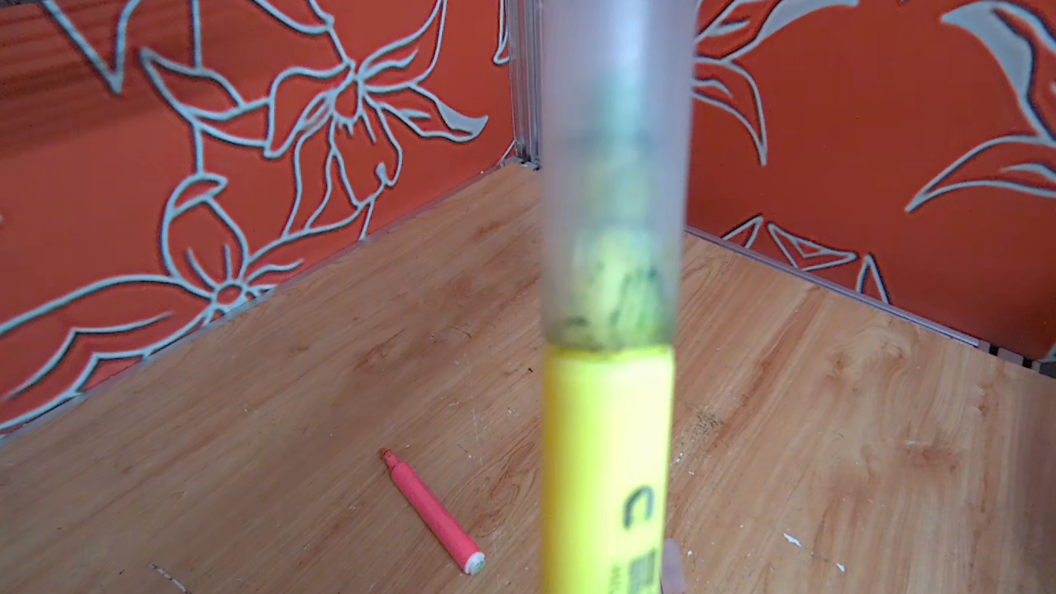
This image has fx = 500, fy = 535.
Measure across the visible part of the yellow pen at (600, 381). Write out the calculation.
Physical size ~ 1.3 cm
Edge pixels: (544, 381), (672, 382)
Size in pixels = sqrt((672 - 544)**2 + (382 - 381)**2) = 128 px
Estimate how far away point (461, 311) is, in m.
0.511
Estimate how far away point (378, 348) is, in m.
0.471
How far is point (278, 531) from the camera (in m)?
0.350
